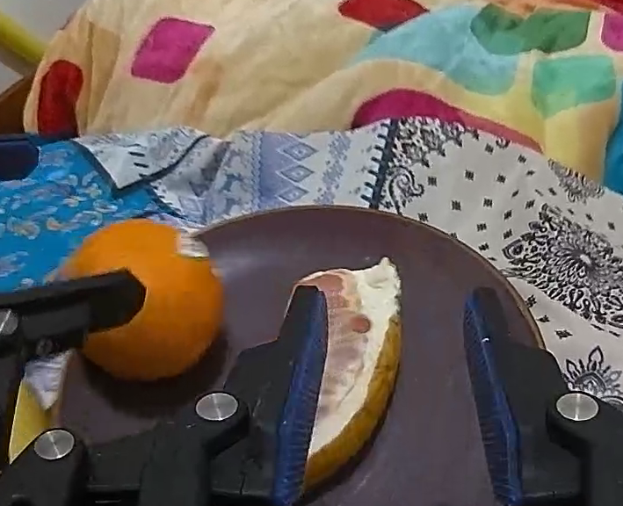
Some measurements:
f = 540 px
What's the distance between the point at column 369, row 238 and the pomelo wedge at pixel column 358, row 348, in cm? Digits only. 7.4
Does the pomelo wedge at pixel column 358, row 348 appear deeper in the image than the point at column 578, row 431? Yes
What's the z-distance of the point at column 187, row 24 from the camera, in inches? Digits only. 22.1
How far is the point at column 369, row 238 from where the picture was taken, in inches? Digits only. 10.2
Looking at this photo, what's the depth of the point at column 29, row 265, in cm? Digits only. 29.7
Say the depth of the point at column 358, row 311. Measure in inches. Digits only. 8.5
